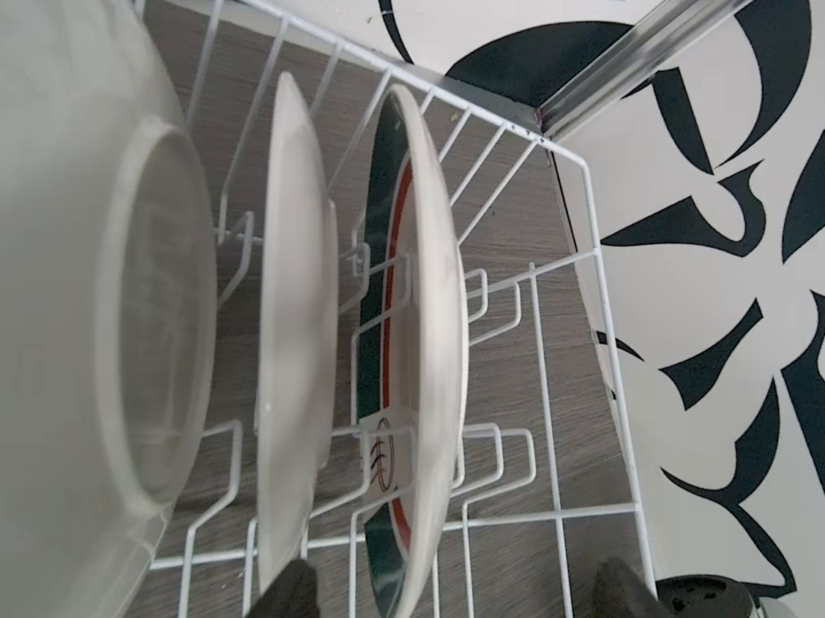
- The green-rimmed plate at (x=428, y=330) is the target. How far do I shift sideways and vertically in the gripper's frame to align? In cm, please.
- left 1.5 centimetres and up 2.5 centimetres
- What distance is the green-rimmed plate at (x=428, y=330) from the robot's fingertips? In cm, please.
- 5.7 centimetres
